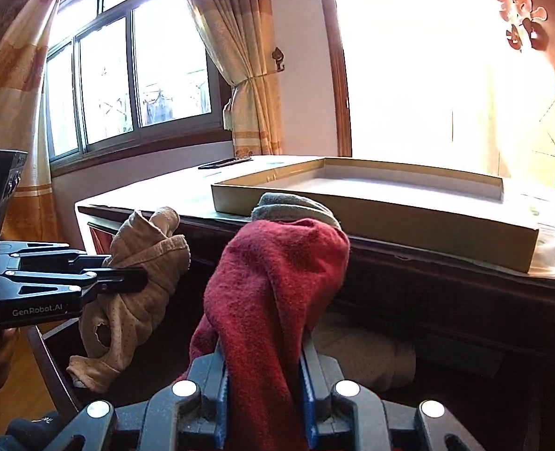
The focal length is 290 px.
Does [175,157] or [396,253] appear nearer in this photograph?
[396,253]

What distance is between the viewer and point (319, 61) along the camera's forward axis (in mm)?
1096

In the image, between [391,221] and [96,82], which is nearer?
[391,221]

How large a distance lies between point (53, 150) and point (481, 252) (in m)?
2.376

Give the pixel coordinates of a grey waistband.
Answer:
(292,206)

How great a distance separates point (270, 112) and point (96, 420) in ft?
4.013

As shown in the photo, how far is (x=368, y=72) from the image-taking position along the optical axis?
1.158 m

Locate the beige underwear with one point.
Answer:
(138, 297)

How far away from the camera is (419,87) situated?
114.3 cm

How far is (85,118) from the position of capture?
1498 millimetres

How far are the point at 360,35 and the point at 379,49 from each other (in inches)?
4.34

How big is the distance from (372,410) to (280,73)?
4.248 feet

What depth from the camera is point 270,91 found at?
113.8 cm

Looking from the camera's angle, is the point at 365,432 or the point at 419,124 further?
the point at 419,124

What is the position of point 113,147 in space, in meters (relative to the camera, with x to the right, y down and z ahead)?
(-0.931, -0.476, 1.429)

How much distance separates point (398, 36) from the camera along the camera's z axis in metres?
1.081

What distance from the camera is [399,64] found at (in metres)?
1.126

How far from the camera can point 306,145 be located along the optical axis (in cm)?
121.8

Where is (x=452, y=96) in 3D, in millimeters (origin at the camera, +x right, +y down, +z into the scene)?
(859, -655, 1119)
